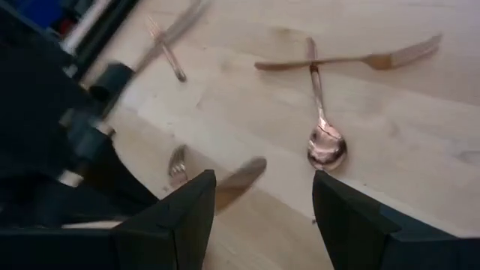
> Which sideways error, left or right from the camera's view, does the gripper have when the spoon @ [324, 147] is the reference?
left
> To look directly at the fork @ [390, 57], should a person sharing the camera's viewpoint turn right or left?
right
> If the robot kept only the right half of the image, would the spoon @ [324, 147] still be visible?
yes
